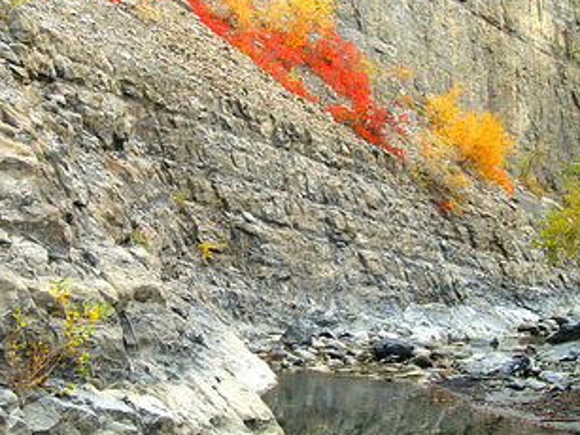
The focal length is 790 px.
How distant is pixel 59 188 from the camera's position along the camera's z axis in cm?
1311

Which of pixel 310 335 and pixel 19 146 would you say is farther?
pixel 310 335

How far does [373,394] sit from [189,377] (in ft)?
25.3

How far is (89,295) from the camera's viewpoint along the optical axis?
11892 millimetres

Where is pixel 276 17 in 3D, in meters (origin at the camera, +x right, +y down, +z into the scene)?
(-0.67, -9.33, 36.69)

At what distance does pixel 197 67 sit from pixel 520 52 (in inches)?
1141

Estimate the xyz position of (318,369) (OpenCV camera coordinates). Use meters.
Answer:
(0.77, 4.31, 22.49)

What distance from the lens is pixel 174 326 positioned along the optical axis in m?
13.5

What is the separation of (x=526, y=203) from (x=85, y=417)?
34.4 m

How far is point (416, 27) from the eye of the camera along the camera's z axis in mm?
44553

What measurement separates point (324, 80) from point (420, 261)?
10.1 metres

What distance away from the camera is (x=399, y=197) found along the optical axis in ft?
109

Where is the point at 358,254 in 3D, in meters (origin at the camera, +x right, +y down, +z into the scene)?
(2.52, 1.39, 29.95)

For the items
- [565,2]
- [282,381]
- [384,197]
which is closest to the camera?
[282,381]

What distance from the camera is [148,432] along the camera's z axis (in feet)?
36.1

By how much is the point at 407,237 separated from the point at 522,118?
20.3 metres

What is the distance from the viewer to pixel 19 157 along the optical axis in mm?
12479

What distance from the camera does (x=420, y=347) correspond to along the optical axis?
2652cm

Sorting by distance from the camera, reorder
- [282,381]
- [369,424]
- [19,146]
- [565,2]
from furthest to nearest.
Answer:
1. [565,2]
2. [282,381]
3. [369,424]
4. [19,146]

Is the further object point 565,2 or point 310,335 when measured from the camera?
point 565,2

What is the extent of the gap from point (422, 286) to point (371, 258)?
279cm

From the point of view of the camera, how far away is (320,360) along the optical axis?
23.7 meters
